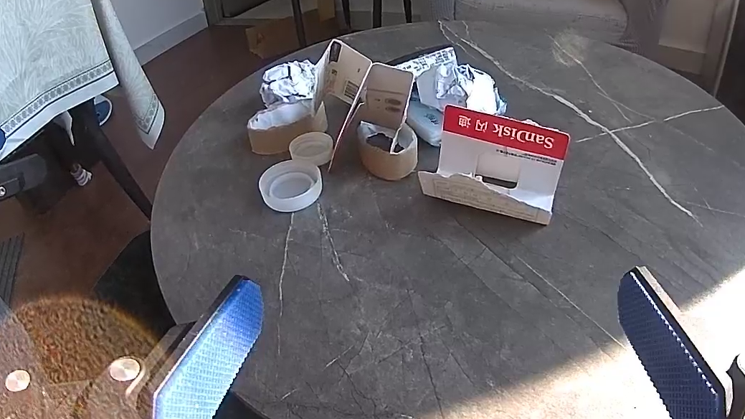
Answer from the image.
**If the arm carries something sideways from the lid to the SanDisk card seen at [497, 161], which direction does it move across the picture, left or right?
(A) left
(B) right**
(B) right

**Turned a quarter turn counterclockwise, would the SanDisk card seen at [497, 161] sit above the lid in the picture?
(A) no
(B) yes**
(B) yes

